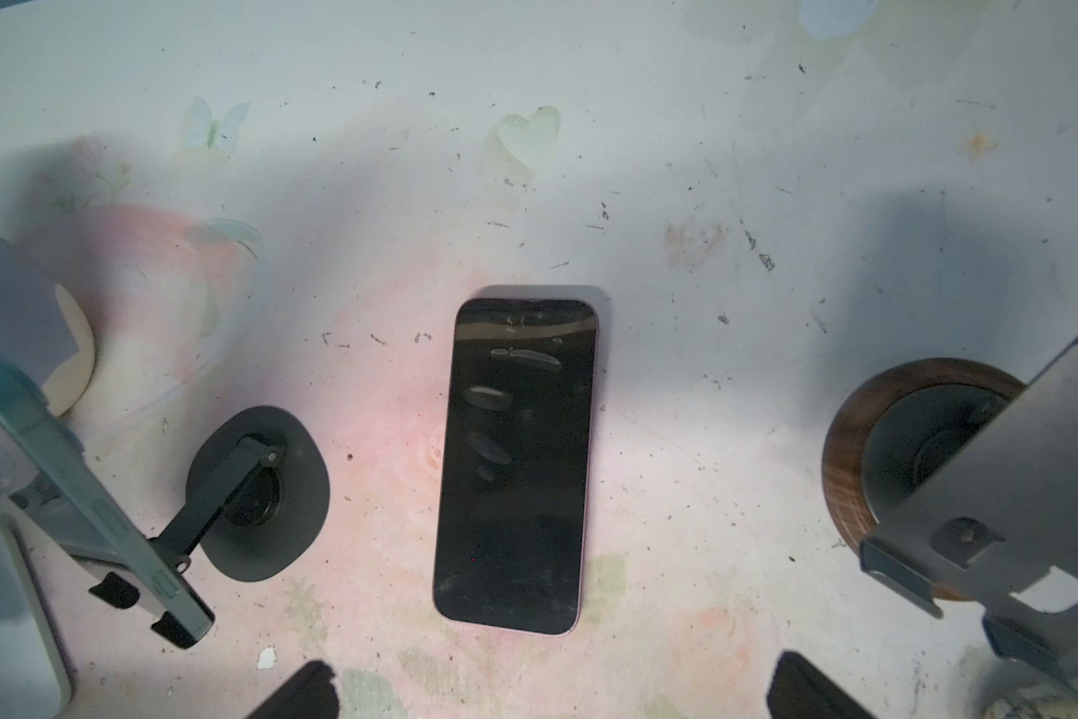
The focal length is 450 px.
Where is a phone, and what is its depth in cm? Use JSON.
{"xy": [515, 462], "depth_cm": 21.5}
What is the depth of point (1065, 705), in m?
0.162
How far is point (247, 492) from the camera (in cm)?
23.6
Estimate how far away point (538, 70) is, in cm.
24.2
